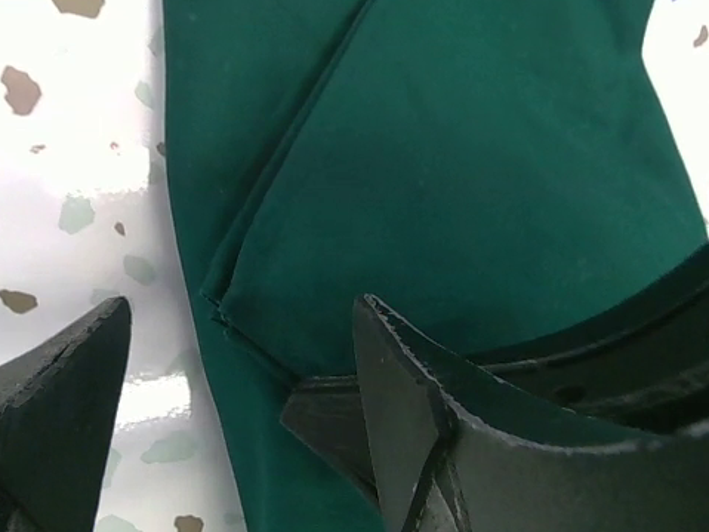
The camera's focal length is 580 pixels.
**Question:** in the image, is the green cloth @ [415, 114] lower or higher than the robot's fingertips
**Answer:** higher

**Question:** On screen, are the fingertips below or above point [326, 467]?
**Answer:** above

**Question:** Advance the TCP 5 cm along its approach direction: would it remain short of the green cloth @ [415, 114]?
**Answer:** yes

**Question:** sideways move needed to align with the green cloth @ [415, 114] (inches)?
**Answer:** right 2.7 in

